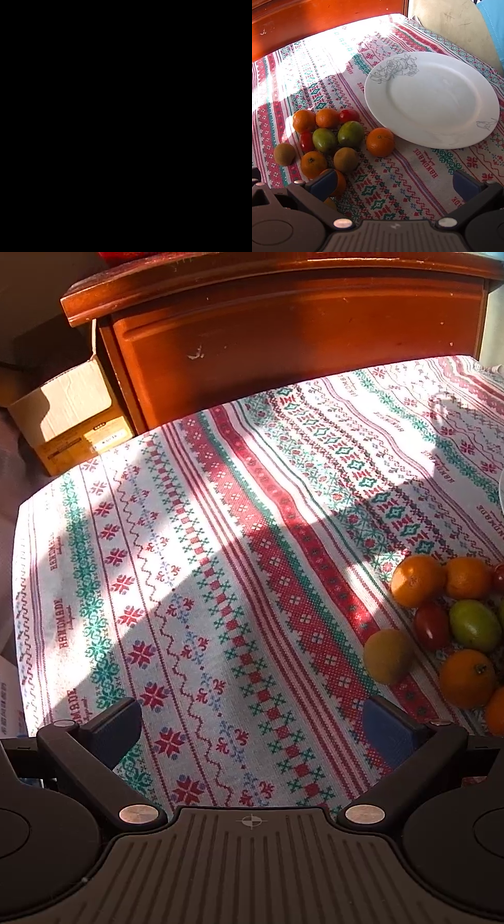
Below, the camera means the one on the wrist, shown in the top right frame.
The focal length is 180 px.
Question: the depth at the surface at (427, 118)?
Answer: 222 mm.

Question: From the camera's viewpoint, is the worktop at (277, 83) closer in than the white plate at (488, 104)? True or false?
Answer: False.

Question: Distance of the surface at (406, 23) from the lens?
Answer: 393 mm.

Question: camera-to-surface at (272, 195) minus camera-to-surface at (285, 251)?
Answer: 31 mm.

Question: Estimate depth: the surface at (355, 37).
Answer: 359 mm.

Question: Which lies at a shorter distance from the camera: the surface at (399, 161) or the surface at (426, 47)?
Answer: The surface at (399, 161).

Question: Any idea how far the worktop at (277, 83) is from the surface at (285, 251)?
Answer: 314 mm.

